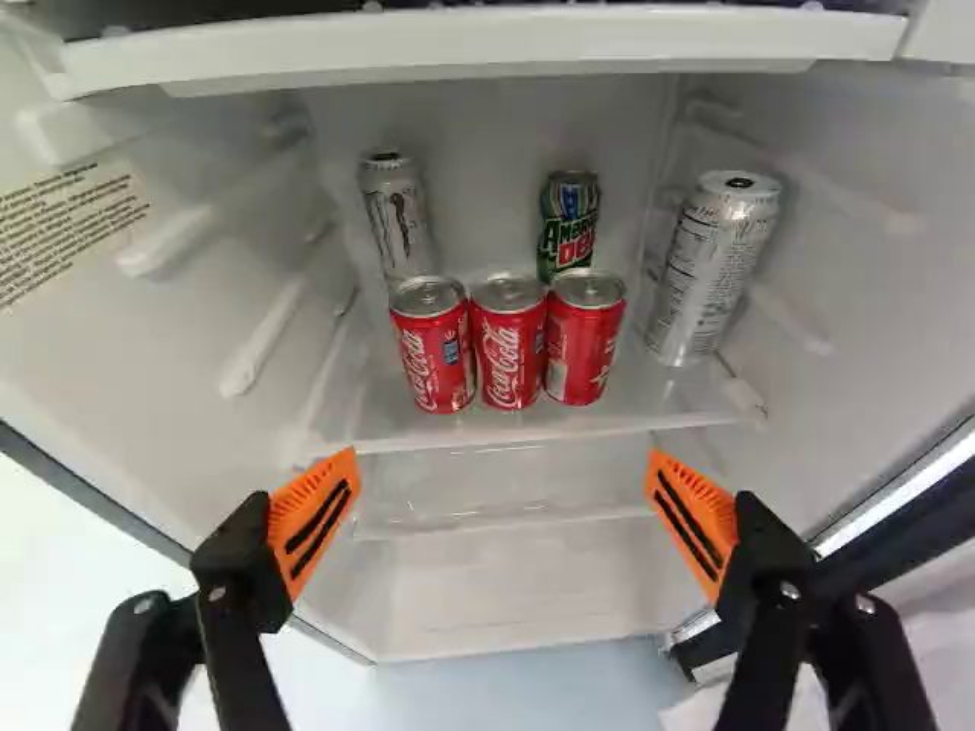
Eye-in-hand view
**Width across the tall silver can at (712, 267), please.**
Around 2.6in.

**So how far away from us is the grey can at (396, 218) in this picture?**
Around 13.5in.

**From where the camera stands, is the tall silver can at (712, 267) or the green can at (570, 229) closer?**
The tall silver can.

